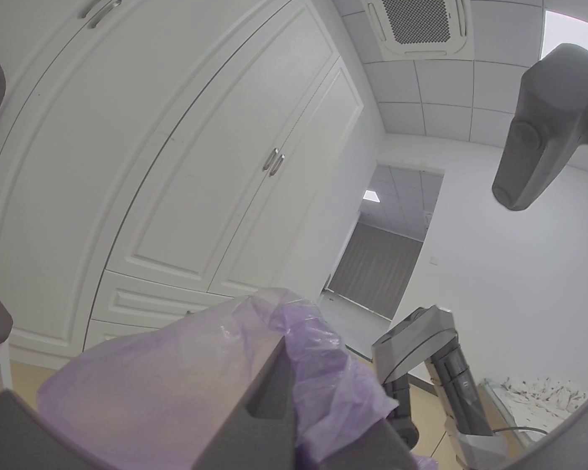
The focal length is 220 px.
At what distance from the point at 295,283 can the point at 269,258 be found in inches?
52.41

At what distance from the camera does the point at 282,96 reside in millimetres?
798

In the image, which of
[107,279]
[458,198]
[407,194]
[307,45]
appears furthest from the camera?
[407,194]

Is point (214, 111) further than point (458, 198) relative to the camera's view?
No

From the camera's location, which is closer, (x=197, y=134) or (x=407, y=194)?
(x=197, y=134)

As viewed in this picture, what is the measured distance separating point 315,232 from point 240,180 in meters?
1.548

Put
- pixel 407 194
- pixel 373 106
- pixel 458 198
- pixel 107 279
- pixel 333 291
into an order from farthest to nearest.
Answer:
pixel 333 291, pixel 407 194, pixel 373 106, pixel 458 198, pixel 107 279

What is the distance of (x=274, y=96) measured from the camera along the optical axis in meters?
0.769

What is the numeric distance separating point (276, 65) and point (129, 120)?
585 millimetres

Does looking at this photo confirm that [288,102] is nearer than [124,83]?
No

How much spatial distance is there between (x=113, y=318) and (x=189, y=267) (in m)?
0.323

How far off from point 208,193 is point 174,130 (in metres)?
0.237

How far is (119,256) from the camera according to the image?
0.557 metres

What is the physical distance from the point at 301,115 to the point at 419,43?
161.0cm

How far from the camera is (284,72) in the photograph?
29.65 inches

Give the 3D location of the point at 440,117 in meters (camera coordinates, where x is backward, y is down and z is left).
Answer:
(-2.030, -1.379, -1.731)

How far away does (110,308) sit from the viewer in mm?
564

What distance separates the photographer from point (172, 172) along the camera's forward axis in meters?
0.605

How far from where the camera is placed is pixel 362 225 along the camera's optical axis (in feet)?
23.004

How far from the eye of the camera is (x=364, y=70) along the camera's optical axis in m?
1.991

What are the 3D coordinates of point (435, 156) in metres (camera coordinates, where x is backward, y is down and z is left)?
(-2.313, -0.983, -1.778)

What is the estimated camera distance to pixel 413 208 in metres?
4.576

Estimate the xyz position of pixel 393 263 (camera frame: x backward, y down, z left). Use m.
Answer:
(-6.120, 0.875, -2.983)
